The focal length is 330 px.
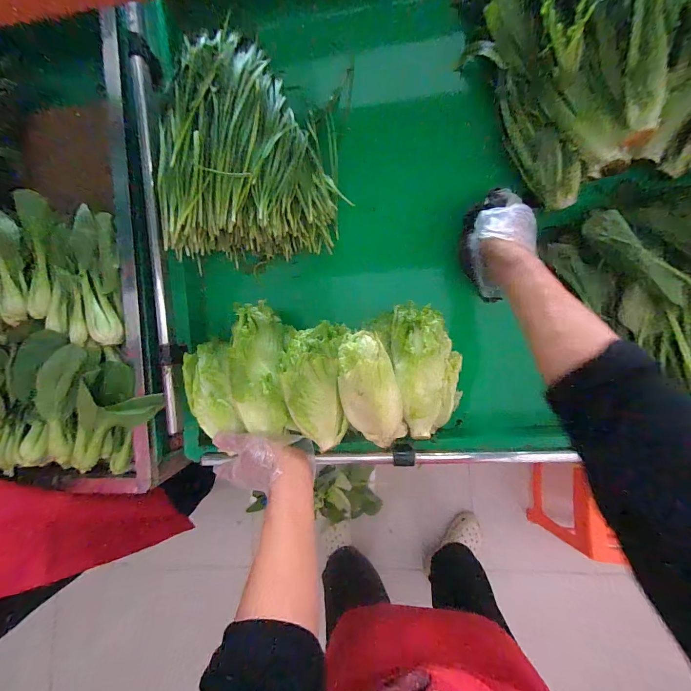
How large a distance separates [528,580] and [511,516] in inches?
7.00

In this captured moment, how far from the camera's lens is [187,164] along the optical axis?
1.533 ft

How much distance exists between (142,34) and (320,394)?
57.6 centimetres

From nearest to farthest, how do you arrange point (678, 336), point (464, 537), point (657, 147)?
point (678, 336) < point (657, 147) < point (464, 537)

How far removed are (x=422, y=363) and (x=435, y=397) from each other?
1.98 inches

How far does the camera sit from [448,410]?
500 mm

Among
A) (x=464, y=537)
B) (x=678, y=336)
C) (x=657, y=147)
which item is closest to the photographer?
(x=678, y=336)

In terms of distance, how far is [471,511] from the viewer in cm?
113.7

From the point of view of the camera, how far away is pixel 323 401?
0.443 m

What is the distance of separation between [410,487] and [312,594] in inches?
37.47

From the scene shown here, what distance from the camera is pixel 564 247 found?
45.9 cm

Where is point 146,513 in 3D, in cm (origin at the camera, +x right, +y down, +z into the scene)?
(-38.1, 32.1, 63.2)

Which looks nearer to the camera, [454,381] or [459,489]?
[454,381]

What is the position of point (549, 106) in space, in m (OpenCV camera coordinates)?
(0.277, -0.324, 0.446)

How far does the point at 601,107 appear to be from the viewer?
0.419 metres

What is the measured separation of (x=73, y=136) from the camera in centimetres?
53.7

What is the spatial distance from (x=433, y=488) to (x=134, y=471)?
982 millimetres

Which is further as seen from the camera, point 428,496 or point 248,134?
point 428,496

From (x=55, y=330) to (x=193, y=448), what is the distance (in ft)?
0.893

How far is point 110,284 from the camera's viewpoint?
509 millimetres

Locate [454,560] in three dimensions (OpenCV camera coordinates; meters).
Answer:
(0.341, 0.676, 1.034)

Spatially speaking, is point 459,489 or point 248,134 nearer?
point 248,134

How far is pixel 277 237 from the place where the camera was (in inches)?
19.79
